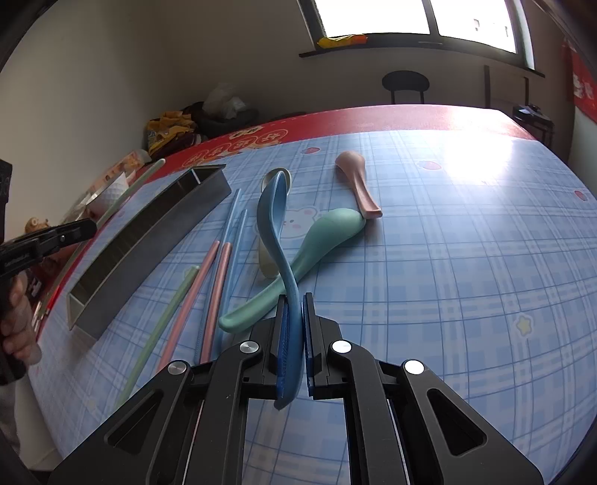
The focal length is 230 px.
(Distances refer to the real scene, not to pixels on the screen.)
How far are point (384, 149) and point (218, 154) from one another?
36.3 centimetres

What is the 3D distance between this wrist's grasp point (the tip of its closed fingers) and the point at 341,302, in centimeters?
3.6

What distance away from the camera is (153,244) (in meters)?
0.228

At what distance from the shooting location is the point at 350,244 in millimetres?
183

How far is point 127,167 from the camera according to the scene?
27.81 inches

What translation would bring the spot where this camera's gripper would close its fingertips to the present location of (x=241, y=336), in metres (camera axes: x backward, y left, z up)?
(-0.021, 0.038, -0.025)

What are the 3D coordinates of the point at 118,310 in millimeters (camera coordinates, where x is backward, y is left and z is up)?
(-202, 203, -72)

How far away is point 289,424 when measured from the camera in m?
0.101

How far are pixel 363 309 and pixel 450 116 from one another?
1.545ft

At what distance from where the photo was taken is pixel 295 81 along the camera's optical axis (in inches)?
39.91

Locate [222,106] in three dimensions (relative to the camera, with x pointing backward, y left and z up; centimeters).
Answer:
(-98.3, 36.9, 72.8)

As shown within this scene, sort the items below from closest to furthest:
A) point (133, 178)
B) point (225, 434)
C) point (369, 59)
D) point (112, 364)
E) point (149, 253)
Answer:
point (225, 434)
point (112, 364)
point (149, 253)
point (133, 178)
point (369, 59)

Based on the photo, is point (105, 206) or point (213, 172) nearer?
point (213, 172)

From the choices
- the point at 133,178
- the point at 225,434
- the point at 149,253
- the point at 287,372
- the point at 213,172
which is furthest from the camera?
the point at 133,178

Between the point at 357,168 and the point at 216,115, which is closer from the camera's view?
the point at 357,168

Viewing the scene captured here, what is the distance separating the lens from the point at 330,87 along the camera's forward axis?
3.300 feet

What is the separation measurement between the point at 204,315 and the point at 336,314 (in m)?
0.104

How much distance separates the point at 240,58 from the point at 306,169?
1197 mm

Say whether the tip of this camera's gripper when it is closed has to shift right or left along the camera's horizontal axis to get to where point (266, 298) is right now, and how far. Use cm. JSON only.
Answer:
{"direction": "left", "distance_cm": 2.0}

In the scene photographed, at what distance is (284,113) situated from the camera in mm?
1163

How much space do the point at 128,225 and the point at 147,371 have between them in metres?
0.213

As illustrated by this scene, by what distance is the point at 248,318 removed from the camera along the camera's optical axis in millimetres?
147

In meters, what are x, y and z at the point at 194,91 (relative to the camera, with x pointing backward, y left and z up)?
(-1.106, 0.626, 0.986)

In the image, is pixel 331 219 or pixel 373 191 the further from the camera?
pixel 373 191

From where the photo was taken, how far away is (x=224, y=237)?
0.230 metres

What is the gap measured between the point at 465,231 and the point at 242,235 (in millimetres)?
210

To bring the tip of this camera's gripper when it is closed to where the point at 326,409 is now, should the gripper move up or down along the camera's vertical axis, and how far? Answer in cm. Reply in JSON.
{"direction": "down", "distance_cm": 5.2}
